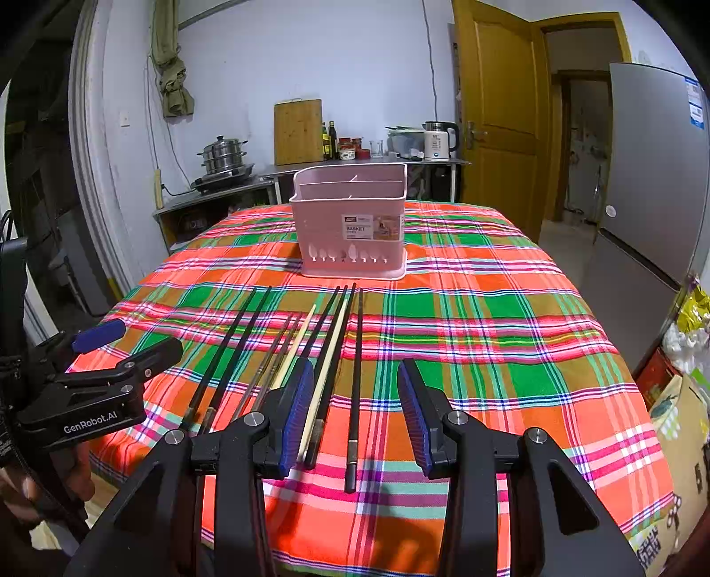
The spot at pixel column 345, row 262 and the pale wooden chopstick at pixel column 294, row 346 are 145 millimeters apart.
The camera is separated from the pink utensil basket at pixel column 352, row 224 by 327 millimeters.
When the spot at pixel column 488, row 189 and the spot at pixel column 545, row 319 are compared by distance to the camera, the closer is the spot at pixel column 545, row 319.
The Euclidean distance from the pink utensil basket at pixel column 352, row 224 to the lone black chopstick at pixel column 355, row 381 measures 190 millimeters.
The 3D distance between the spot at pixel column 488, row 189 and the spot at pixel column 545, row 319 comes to 1644 millimeters.
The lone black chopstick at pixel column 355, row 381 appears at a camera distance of 227 millimeters.
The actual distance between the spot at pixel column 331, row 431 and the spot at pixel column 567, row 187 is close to 3756 millimeters.
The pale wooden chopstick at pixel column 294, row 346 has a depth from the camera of 263 millimeters.
